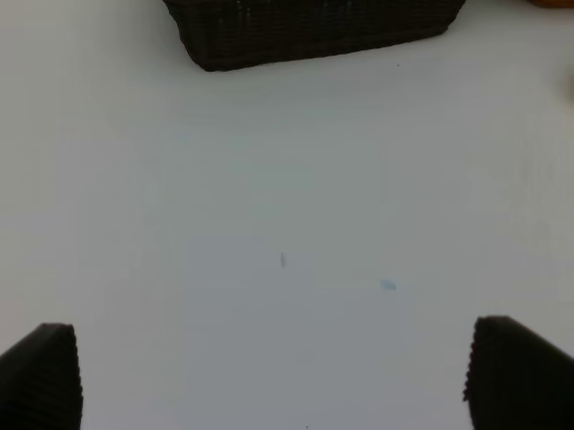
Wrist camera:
<question>How much lateral travel brings the tool tip in line with the dark basket at pixel (331, 11)? Roughly is fine. Answer in a sentence.</question>
<answer>The sideways correction needed to align the end effector with the dark basket at pixel (331, 11) is 6 cm right.</answer>
<question>Going 50 cm along the direction the fingers point: short of the dark basket at pixel (331, 11) still?</question>
<answer>No.</answer>
